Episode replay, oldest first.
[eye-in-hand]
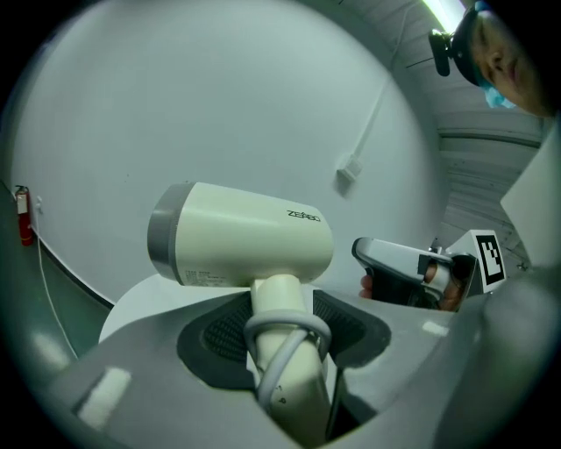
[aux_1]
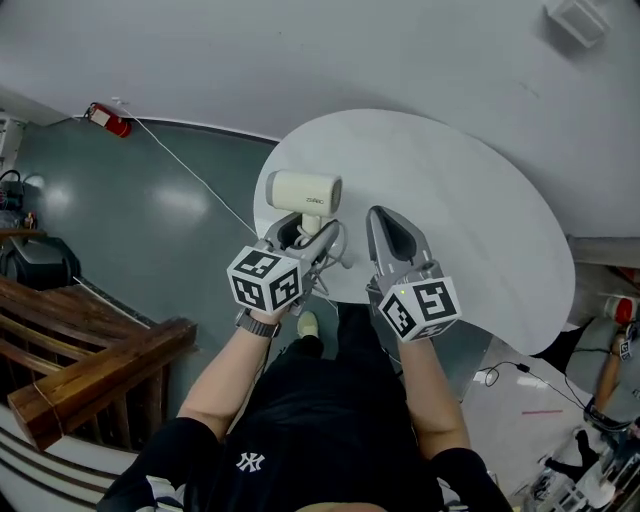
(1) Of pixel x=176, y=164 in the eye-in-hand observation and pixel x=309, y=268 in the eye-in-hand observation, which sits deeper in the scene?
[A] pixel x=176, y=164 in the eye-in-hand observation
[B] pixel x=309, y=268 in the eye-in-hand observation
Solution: A
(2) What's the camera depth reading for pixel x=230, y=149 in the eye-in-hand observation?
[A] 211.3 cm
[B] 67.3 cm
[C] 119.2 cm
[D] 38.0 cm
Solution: D
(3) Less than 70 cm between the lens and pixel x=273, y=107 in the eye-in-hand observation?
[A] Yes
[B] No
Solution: A
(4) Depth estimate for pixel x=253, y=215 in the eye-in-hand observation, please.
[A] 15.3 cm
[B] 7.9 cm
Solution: B
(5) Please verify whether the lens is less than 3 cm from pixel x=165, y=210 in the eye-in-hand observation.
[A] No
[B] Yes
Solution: A
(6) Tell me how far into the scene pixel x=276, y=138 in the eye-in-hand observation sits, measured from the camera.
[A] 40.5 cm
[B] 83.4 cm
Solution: A
